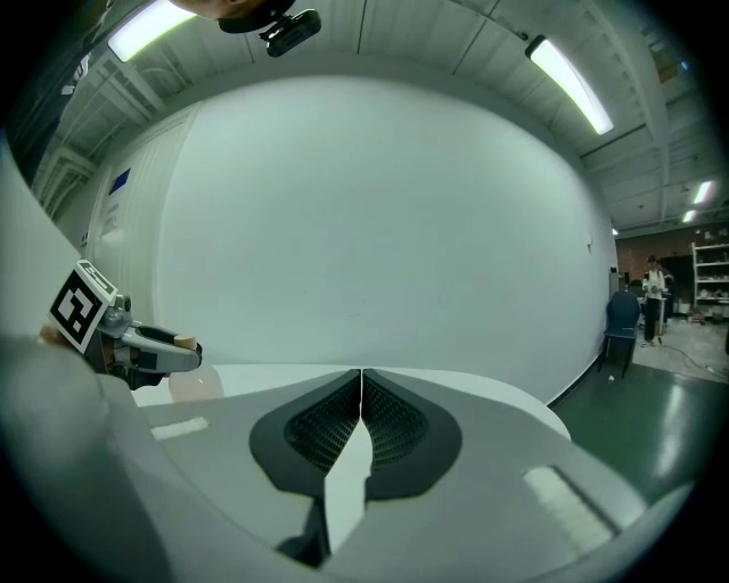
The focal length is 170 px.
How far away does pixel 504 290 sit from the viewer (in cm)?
63.9

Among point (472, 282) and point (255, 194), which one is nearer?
point (255, 194)

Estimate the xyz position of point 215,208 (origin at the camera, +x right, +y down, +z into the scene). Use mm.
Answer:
(-557, -305, 490)

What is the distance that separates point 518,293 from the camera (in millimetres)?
653

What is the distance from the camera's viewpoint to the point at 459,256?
607mm

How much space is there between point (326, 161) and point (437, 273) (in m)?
0.586

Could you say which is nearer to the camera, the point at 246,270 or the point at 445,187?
the point at 246,270

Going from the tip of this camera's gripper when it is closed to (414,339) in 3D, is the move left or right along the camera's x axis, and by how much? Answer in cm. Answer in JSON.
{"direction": "right", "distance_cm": 18.1}

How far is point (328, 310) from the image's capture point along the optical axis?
1.794ft

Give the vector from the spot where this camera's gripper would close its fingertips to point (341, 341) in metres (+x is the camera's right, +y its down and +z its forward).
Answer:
(-0.071, 0.114, 0.445)

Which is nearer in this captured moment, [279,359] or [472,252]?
[279,359]

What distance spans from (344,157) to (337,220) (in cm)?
26.3

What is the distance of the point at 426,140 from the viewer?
1.943ft

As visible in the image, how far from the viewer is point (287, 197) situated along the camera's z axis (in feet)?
1.727

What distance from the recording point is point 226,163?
19.23 inches

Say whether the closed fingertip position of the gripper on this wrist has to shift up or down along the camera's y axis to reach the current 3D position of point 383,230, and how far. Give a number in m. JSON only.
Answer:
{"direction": "up", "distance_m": 0.258}

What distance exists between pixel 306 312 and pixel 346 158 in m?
0.577

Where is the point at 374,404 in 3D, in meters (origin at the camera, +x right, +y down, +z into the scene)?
(0.005, 0.067, 0.090)

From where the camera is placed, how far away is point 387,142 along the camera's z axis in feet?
1.874

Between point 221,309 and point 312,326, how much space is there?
0.338m

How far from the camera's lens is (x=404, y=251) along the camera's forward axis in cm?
57.9

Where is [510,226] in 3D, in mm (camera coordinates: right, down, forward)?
(692, -305, 646)

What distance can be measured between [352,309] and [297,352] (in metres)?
0.234

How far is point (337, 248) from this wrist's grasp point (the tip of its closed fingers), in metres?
0.489

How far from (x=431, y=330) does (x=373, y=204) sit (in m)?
0.496
